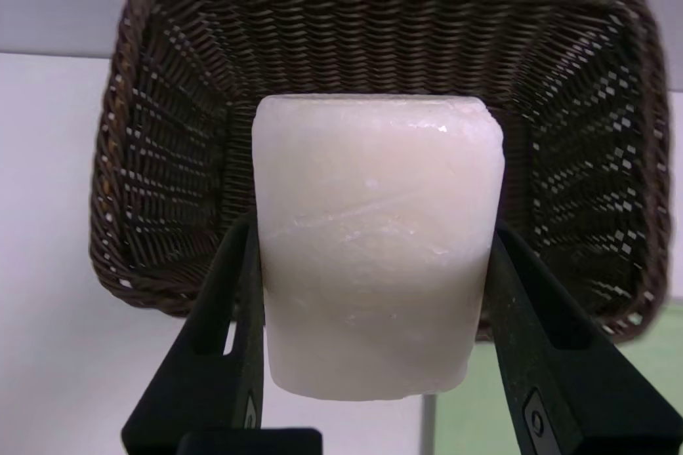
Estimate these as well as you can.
Comparing the tray seen at (675, 374) with the soap bar seen at (375, 242), the nearer to the camera is the soap bar.
The estimated width of the soap bar seen at (375, 242) is 6.3 cm.
